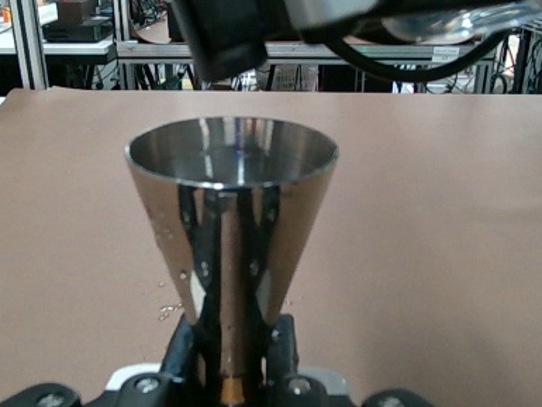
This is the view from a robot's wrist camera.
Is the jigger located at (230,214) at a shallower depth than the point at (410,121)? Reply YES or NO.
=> YES.
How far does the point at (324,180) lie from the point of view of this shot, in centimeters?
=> 11.2 centimeters.
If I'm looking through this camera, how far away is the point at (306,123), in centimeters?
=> 94.1 centimeters.
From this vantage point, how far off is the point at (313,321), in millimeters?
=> 460 millimeters.
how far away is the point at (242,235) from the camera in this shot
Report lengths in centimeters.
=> 10.6 centimeters.
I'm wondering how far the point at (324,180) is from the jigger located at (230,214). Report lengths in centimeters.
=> 2.2 centimeters.
